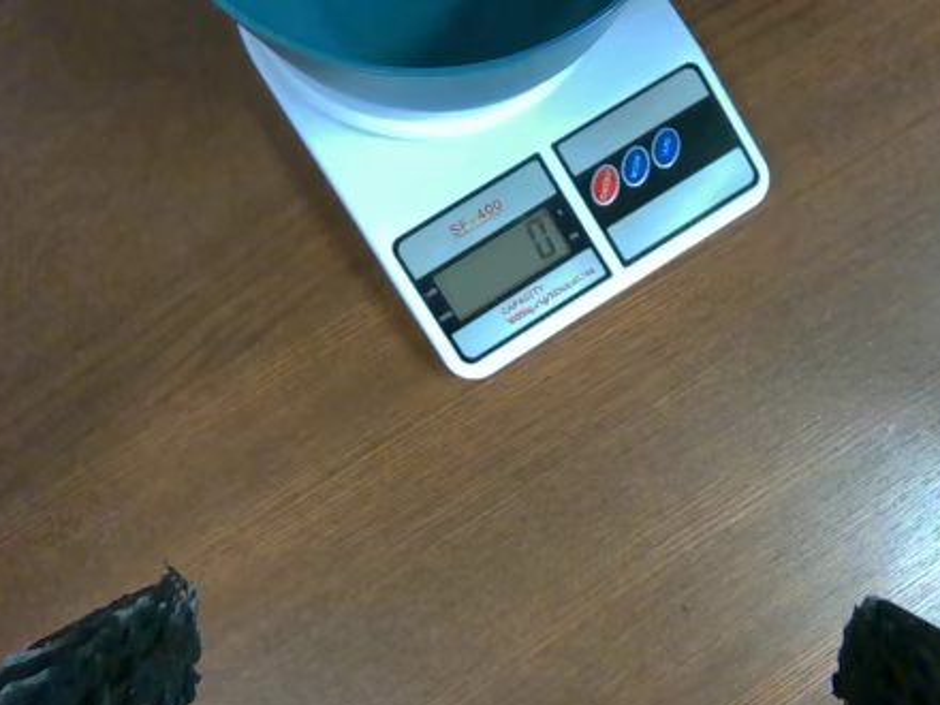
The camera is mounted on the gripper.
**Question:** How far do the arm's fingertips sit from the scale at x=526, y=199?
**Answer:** 20.4 cm.

